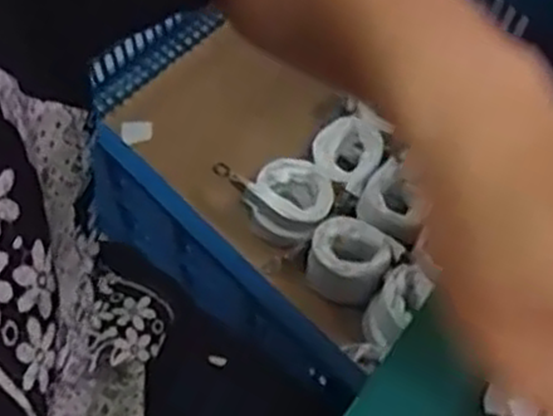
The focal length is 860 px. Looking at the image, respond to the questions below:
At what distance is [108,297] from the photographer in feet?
1.741

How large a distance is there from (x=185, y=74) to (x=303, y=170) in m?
0.230

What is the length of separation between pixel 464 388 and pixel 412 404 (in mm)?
26

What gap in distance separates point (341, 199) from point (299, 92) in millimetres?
189

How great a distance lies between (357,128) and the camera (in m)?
1.218

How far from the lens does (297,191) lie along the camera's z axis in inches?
47.25

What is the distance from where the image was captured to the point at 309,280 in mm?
1201

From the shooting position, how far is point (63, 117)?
1.058ft

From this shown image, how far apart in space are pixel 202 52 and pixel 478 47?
3.283 ft

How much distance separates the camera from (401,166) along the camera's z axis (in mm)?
1234

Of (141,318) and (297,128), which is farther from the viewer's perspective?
(297,128)

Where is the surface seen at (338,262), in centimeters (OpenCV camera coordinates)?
(8.2, 7.1, 113.4)

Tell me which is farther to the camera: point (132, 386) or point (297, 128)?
point (297, 128)

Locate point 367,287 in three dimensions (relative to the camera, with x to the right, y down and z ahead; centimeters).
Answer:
(12.2, 10.6, 115.3)

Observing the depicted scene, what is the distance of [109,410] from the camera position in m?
0.508

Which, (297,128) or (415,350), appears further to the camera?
(297,128)

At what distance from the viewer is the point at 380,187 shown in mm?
1192

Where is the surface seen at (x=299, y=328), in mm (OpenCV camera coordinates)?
(21, 110, 785)

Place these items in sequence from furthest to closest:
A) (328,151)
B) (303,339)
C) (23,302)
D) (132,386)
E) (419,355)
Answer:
1. (328,151)
2. (303,339)
3. (132,386)
4. (419,355)
5. (23,302)

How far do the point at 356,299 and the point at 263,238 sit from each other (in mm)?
161

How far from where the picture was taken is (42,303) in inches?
11.73

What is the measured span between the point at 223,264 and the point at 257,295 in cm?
4.3

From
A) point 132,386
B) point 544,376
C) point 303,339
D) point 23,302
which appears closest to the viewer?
point 544,376
